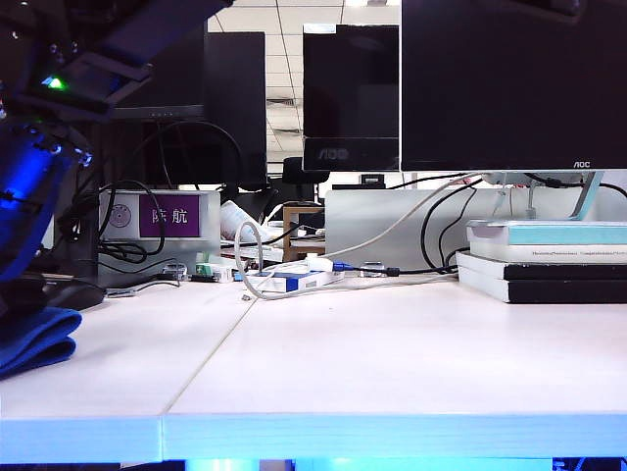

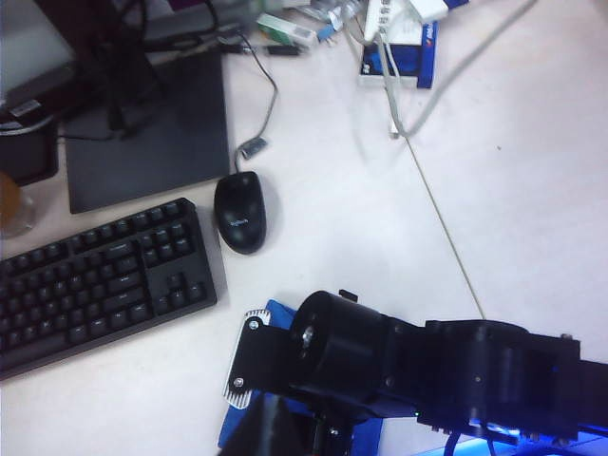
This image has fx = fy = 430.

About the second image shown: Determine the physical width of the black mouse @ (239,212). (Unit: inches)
2.4
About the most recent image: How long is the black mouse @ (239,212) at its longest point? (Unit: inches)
4.1
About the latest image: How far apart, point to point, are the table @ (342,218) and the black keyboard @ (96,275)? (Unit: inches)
11.7
